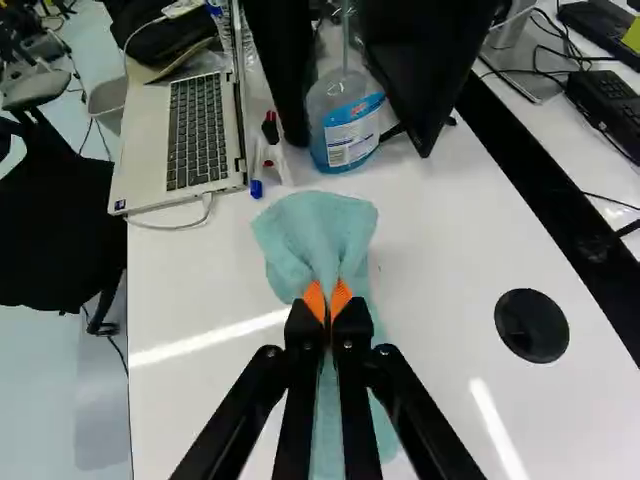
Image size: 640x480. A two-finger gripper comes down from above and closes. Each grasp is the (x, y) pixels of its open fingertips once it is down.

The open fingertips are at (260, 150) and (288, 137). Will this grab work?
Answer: Yes

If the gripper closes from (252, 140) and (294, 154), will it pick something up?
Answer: No

